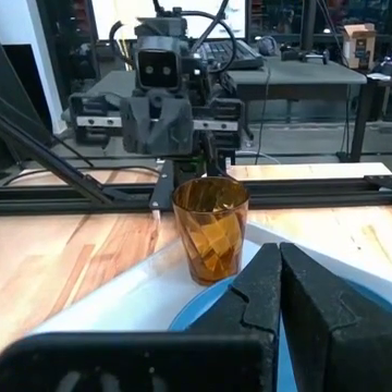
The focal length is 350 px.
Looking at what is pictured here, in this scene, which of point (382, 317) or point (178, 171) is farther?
point (178, 171)

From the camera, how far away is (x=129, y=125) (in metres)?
0.38

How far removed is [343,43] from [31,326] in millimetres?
2567

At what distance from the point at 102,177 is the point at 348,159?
228.0cm

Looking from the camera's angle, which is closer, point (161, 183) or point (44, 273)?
point (44, 273)

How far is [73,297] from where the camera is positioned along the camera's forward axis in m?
0.44

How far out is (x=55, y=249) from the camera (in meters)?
0.53

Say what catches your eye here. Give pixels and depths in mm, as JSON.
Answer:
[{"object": "cup", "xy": [211, 230], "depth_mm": 387}]

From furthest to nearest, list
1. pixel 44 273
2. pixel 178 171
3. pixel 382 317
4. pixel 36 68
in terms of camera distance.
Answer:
pixel 36 68
pixel 178 171
pixel 44 273
pixel 382 317

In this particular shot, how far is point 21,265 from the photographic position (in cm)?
50.5

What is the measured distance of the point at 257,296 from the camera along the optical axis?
6.8 centimetres

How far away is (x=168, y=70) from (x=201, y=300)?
0.25 metres

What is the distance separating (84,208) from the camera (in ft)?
2.00

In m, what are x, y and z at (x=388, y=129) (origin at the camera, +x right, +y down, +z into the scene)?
(1.907, -0.669, 3.242)

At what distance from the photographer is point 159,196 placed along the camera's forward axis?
597 mm

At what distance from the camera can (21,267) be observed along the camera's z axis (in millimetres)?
500

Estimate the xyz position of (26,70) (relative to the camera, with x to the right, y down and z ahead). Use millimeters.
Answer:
(-1449, -1094, 3280)

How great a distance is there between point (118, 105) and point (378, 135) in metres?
3.28
